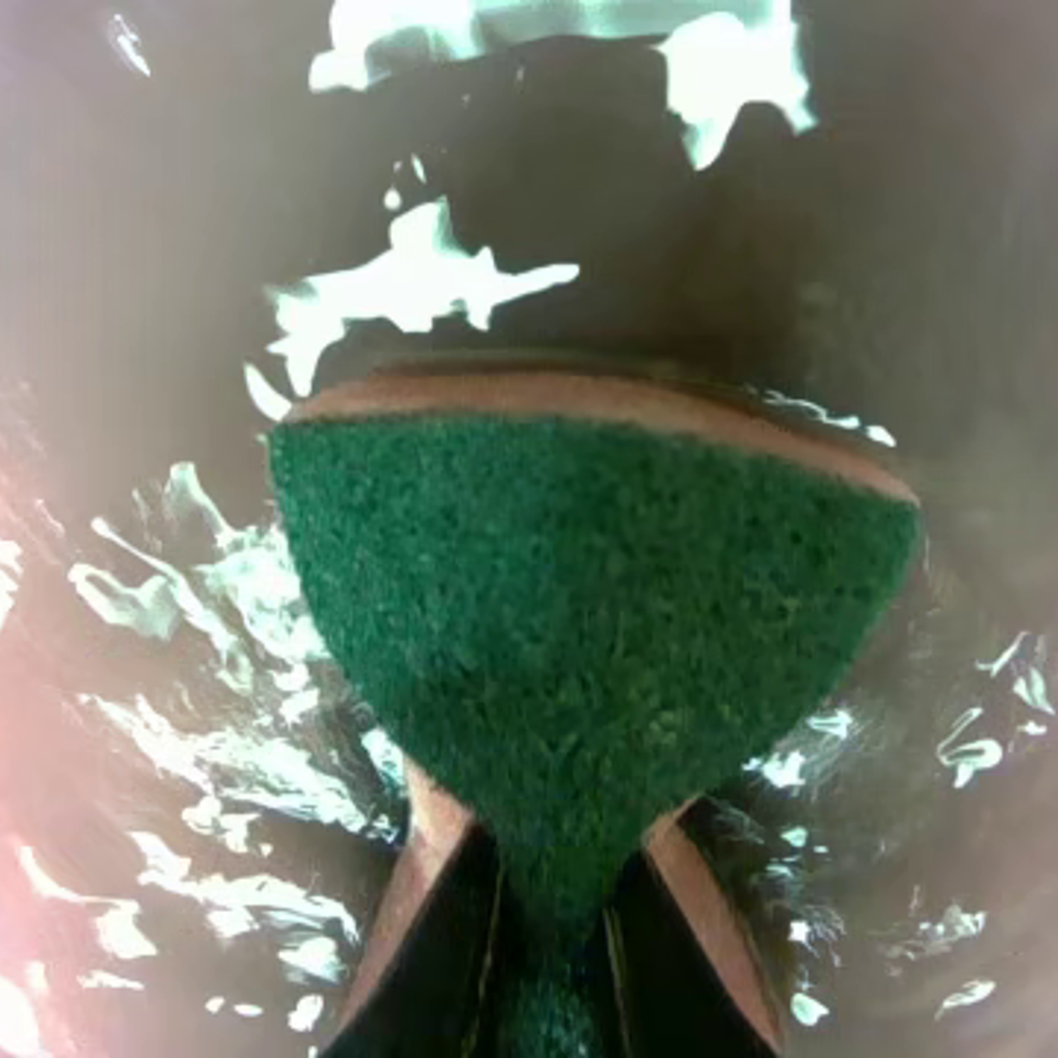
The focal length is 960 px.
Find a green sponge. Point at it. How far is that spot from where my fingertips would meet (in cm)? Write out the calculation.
Where the fingertips would meet: at (545, 875), depth ~ 9.5 cm
Green sponge: at (598, 586), depth ~ 7.5 cm
Forward = object depth - fingertip depth = 7.5 - 9.5 = -2.0 cm
Right of the fingertips ~ 0.4 cm
Down from the fingertips ~ -3.0 cm
Straight-line distance = sqrt(forward**2 + right**2 + down**2) = sqrt((-2.0)**2 + 0.4**2 + (-3.0)**2) = 3.6 cm
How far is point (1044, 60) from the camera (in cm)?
8.8
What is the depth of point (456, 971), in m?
0.065
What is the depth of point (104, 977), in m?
0.124
